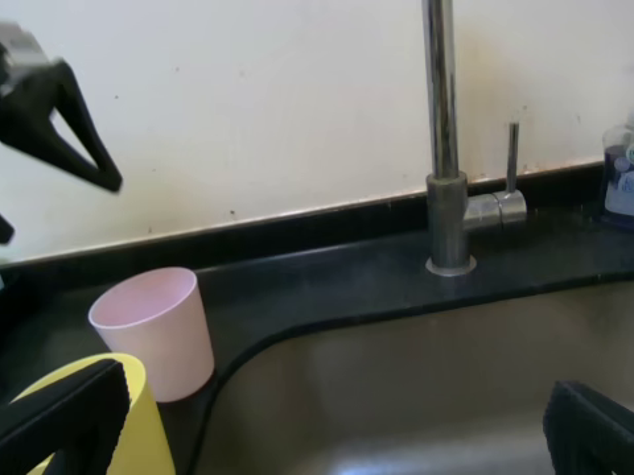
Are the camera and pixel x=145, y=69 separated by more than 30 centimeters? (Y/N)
Y
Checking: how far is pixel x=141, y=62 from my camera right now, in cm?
Its depth is about 43.9 centimeters.
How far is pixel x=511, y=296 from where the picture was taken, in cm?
38.7 centimeters or so.
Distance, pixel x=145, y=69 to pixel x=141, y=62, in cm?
I'd say 0.7 centimeters.
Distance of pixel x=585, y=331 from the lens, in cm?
Approximately 40.1 centimeters.
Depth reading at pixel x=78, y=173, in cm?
About 26.5 centimeters from the camera.
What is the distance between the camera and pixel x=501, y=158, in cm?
It's roughly 49.7 centimeters from the lens.
